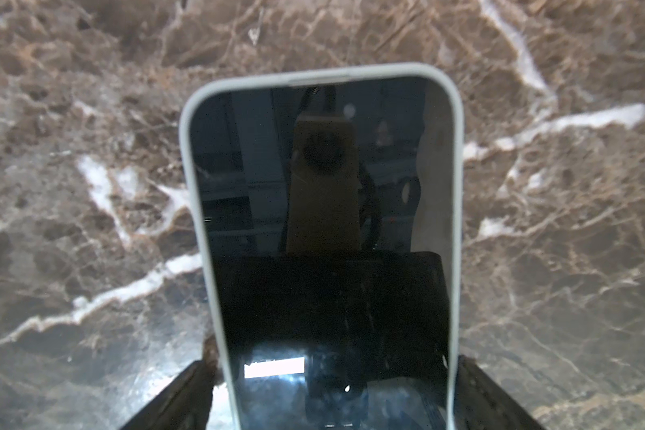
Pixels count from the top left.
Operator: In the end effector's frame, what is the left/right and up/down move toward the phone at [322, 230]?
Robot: 0 in left, then 2 in up
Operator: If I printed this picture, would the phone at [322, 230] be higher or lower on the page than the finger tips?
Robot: higher
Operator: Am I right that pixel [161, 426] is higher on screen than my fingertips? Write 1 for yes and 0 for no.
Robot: 0
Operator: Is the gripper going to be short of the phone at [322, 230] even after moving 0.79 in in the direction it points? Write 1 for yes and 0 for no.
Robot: 0
